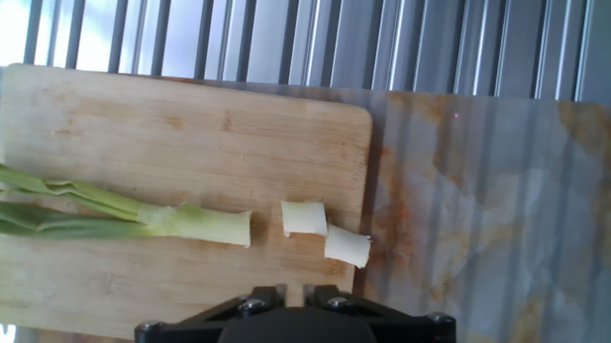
- How far does the spot at (265, 244) lie from the point of view of this shot?
(a) 408 mm
(b) 865 mm
- a
- How far does the spot at (416, 209) lie from the point of view of this shot?
(a) 211 mm
(b) 1741 mm
(c) 862 mm
(d) 427 mm
- d
- How far does the spot at (524, 300) lie from the point of view of this shot?
(a) 653 mm
(b) 187 mm
(c) 430 mm
(d) 284 mm
- c
